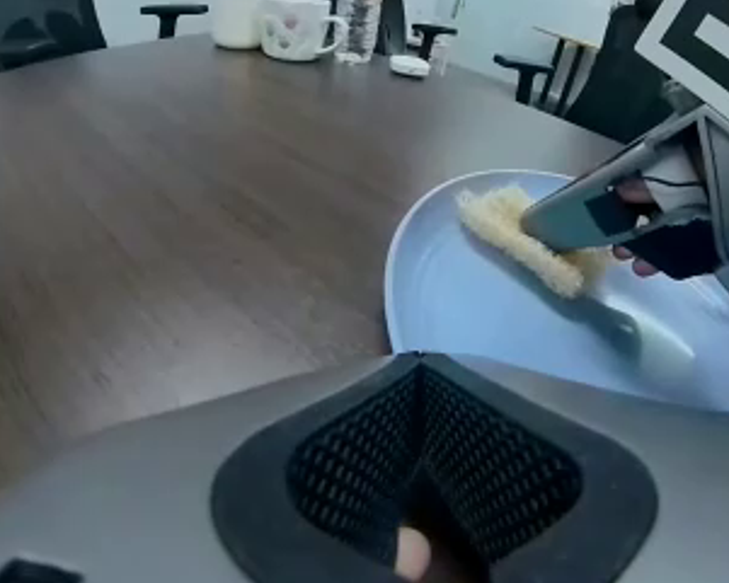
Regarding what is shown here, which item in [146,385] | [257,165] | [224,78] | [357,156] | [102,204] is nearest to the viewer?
[146,385]

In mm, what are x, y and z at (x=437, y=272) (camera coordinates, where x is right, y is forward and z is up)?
(39, 196, 10)

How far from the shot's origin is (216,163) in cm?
25.7

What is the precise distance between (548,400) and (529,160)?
12.59 inches

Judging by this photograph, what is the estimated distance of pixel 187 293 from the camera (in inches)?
7.04

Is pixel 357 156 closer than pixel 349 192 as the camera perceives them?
No

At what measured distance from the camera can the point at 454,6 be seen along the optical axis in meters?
3.565

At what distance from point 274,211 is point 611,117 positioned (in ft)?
4.029

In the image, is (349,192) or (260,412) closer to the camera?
(260,412)

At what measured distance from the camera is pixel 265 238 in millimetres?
211

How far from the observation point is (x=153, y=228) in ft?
0.667

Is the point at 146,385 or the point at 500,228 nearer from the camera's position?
the point at 146,385

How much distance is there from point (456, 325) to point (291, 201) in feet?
0.438

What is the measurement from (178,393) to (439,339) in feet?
0.369

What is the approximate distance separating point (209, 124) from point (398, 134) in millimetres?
180

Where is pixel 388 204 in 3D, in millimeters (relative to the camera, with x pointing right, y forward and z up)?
(16, 249, 60)

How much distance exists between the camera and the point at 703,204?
10.4 centimetres

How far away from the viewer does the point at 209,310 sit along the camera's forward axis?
0.174 metres

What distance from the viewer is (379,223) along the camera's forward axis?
0.233 meters

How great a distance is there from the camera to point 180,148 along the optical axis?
0.263m

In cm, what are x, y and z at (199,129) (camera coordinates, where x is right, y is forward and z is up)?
(-14.9, 28.9, 13.3)

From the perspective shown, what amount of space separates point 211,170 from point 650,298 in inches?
12.37

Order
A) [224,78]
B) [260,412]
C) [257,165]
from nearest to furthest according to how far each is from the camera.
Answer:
[260,412], [257,165], [224,78]
